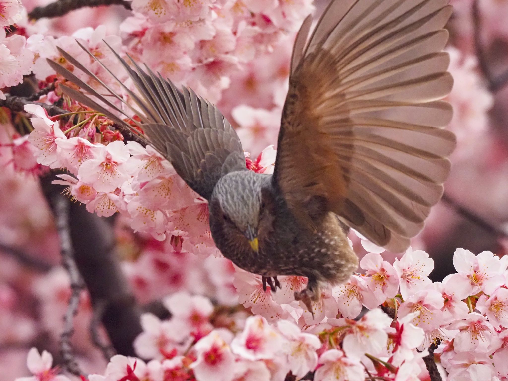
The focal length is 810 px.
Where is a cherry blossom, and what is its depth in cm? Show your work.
Position in the image: (364, 333)
Opposite edges: (342, 341), (391, 322)
Apparent size = √((391 - 342)² + (341 - 322)²) = 53 px
Actual size ≈ 2.6 cm
Depth = focal length × actual size / apparent size = 810 × 2.6 / 53 = 39.7 cm
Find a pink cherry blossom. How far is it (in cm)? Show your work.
Position in the image: (45, 137)
Opposite edges: (35, 105), (54, 167)
Apparent size = √((54 - 35)² + (167 - 105)²) = 65 px
Actual size ≈ 3.8 cm
Depth = focal length × actual size / apparent size = 810 × 3.8 / 65 = 47.4 cm
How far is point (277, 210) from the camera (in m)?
0.433
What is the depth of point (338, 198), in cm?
42.4
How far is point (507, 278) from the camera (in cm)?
45.5
